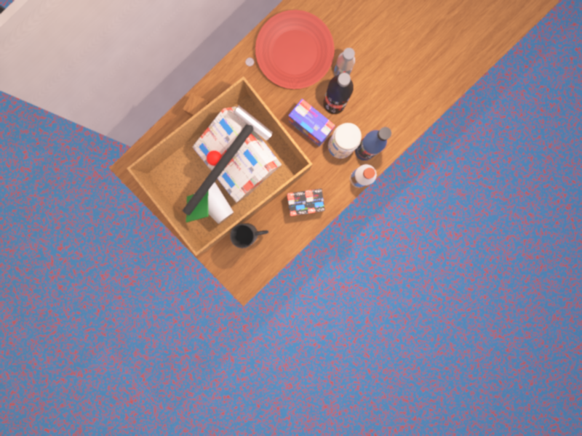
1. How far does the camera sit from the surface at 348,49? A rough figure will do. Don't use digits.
ninety-three centimetres
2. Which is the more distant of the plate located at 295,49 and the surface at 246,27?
the surface at 246,27
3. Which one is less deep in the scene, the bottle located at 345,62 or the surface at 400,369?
the bottle located at 345,62
